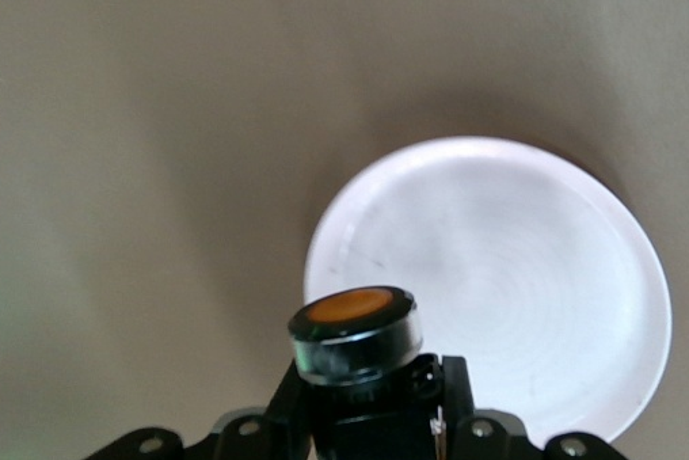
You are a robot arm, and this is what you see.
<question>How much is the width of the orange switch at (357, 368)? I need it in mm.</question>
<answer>32 millimetres</answer>
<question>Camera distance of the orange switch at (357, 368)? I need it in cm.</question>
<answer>12.8 centimetres</answer>
